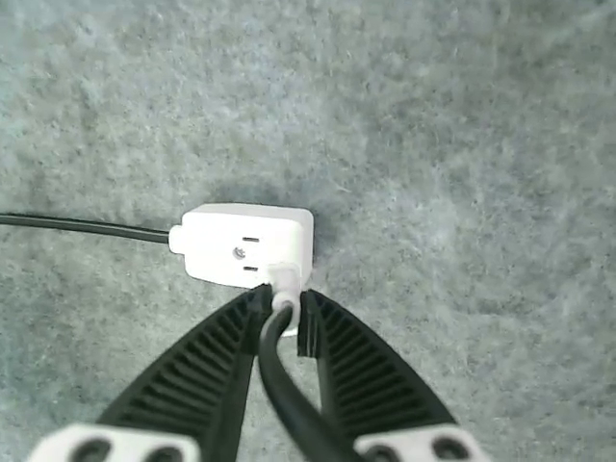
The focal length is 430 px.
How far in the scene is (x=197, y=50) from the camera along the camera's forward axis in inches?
6.59

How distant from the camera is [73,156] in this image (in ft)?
0.60

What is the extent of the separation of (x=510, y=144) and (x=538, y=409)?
0.388 ft

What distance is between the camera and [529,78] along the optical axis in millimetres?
159

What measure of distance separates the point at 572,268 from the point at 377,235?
0.08 metres

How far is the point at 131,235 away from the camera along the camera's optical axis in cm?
18.8

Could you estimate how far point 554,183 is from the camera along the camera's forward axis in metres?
0.17

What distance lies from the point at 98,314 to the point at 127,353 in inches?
0.90

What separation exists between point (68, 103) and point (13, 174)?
0.136ft

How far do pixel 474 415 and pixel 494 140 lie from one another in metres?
0.12

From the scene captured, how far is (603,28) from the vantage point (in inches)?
6.02

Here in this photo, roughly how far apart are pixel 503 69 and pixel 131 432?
0.528 feet

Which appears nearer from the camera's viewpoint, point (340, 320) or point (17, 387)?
point (340, 320)

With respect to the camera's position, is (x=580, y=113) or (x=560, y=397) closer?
(x=580, y=113)

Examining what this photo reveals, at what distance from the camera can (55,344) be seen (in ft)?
0.68

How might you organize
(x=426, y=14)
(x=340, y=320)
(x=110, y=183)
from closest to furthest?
(x=340, y=320) → (x=426, y=14) → (x=110, y=183)

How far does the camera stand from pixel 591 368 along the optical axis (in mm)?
186

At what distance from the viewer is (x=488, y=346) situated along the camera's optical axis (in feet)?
0.62

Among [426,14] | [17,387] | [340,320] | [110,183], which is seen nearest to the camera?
[340,320]

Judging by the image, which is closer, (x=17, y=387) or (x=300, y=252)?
(x=300, y=252)

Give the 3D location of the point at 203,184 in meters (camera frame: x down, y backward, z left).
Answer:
(-0.020, -0.180, 0.048)

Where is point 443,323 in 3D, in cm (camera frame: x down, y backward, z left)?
(4.0, -18.7, -5.4)

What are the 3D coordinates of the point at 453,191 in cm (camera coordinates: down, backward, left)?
(-1.6, -17.2, -5.4)
